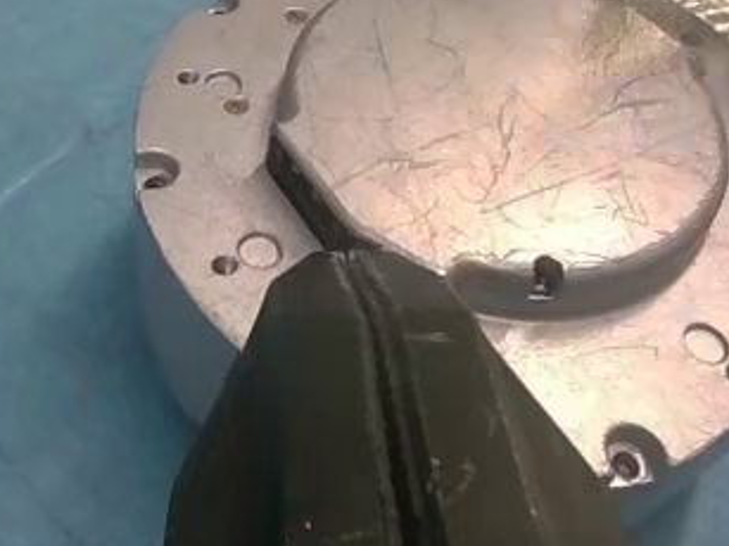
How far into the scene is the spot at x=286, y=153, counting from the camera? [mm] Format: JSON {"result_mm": 116}
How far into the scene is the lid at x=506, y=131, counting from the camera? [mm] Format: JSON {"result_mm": 120}
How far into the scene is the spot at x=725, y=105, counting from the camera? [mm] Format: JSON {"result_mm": 135}
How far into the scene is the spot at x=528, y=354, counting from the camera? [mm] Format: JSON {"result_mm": 108}
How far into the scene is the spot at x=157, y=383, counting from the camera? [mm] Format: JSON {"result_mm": 136}
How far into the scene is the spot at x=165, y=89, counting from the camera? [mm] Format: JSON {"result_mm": 126}
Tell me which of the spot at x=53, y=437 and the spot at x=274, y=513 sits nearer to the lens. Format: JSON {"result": "spot at x=274, y=513"}
